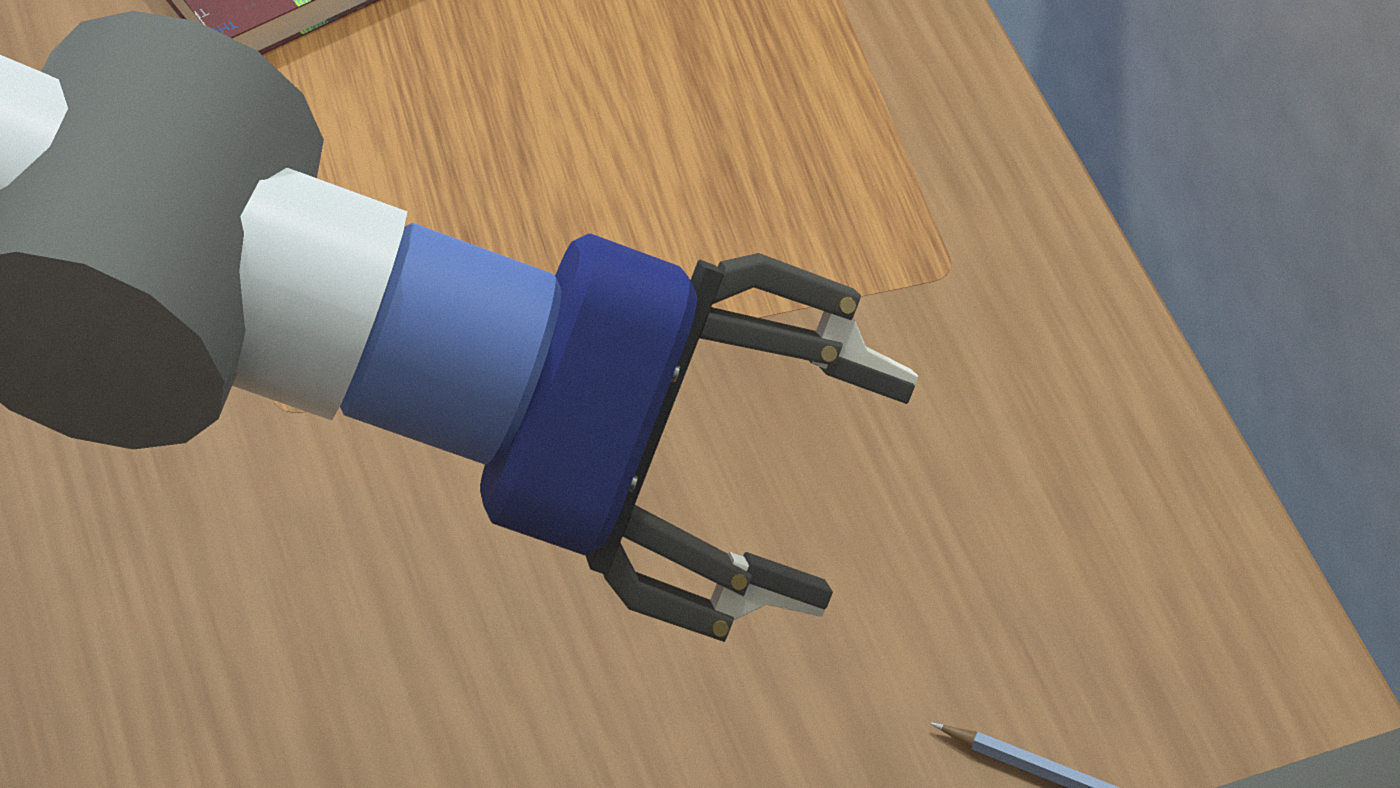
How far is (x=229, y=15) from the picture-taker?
116.1cm

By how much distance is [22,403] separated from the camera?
0.809 metres

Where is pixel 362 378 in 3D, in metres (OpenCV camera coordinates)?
(-0.094, -0.004, 0.800)

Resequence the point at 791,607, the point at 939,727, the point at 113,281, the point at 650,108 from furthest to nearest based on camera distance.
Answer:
the point at 650,108
the point at 939,727
the point at 791,607
the point at 113,281

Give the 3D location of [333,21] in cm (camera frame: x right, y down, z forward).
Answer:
(-15.1, -15.3, 118.2)

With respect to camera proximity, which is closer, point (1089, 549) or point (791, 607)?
point (791, 607)

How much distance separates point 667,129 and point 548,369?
1.172 feet

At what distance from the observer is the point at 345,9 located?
1185 millimetres

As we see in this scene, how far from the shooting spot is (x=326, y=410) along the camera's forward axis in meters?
0.810

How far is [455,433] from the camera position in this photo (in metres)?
0.811

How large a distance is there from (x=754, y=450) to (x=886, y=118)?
174 mm

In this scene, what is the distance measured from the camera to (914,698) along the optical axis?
38.97 inches

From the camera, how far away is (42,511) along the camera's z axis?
1.034 metres

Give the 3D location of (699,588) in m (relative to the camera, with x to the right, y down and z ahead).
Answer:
(0.000, 0.069, 1.016)

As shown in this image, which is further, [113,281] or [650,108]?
[650,108]

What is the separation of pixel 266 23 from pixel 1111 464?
1.268ft

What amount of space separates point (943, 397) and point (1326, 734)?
189 mm

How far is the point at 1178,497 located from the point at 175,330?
0.422m

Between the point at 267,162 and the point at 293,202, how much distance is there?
14 millimetres

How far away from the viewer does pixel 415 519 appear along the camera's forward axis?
1.033 metres

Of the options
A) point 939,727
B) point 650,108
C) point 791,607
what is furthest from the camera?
point 650,108

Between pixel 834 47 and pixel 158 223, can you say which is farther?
pixel 834 47

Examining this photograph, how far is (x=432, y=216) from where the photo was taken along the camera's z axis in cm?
111.9
